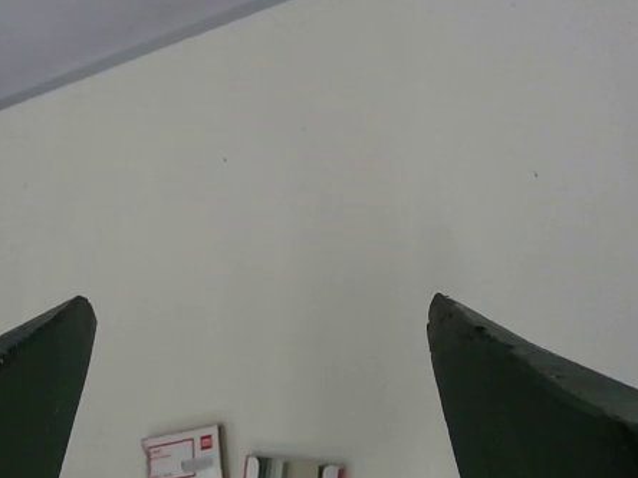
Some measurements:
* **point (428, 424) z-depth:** 14 inches.
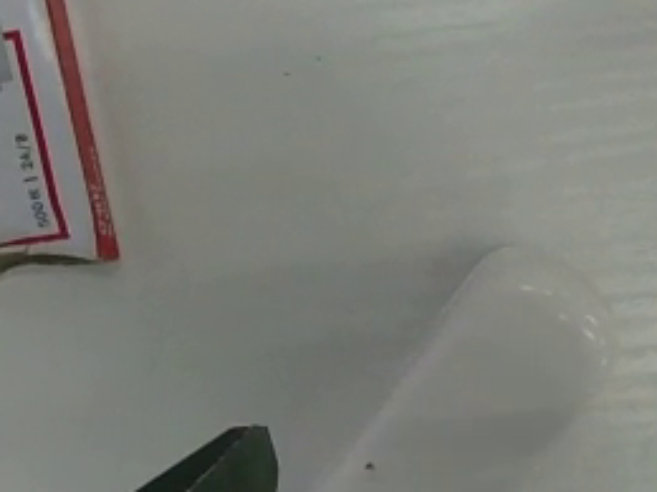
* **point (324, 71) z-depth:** 8 inches.
